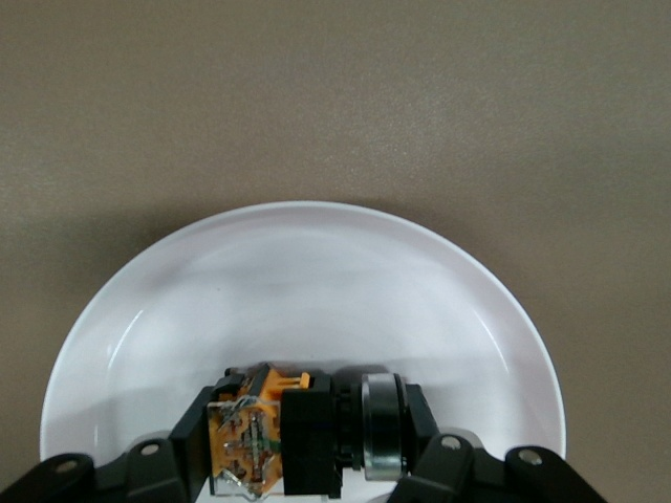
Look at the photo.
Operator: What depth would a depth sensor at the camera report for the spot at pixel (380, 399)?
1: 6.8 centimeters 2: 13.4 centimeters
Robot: 2
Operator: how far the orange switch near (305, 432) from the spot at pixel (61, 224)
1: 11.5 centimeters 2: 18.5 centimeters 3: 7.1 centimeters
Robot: 1
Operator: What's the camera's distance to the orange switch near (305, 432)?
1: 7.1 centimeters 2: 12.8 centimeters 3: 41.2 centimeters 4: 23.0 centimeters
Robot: 2
